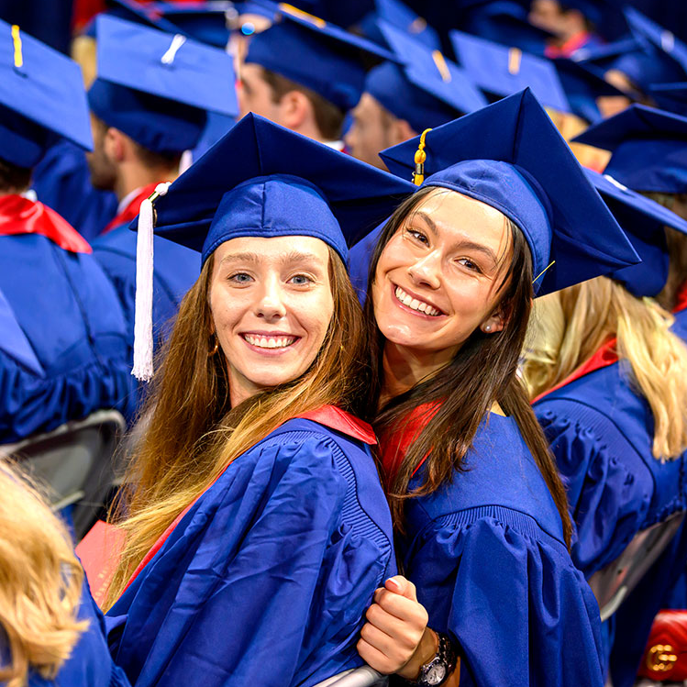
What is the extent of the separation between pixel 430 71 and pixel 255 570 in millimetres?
2829

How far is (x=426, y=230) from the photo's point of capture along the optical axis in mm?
1792

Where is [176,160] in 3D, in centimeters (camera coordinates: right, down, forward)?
(-58, -64, 336)

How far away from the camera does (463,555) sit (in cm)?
157

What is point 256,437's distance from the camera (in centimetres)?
156

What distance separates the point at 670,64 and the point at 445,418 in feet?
13.2

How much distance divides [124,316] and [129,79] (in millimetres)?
805

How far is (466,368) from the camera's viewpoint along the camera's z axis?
6.04 ft

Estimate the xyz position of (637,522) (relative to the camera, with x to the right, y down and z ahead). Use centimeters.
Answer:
(64, 39, 208)

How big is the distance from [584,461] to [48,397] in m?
1.36

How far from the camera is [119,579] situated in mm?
1662

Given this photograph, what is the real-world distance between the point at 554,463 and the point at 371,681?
668mm

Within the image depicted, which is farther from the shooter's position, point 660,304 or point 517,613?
point 660,304

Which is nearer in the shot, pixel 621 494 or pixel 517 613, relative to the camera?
pixel 517 613

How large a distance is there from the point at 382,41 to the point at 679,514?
3391mm

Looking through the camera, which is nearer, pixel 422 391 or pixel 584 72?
pixel 422 391

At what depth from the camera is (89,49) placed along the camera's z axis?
13.9 ft

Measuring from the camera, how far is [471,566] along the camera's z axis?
1569 millimetres

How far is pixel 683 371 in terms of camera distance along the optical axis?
7.66 ft

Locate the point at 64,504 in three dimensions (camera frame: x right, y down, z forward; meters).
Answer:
(-0.71, 0.41, 2.44)

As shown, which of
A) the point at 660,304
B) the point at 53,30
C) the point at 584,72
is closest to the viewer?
the point at 660,304

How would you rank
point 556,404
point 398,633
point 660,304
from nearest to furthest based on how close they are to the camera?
1. point 398,633
2. point 556,404
3. point 660,304

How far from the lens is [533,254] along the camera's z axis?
1802 millimetres
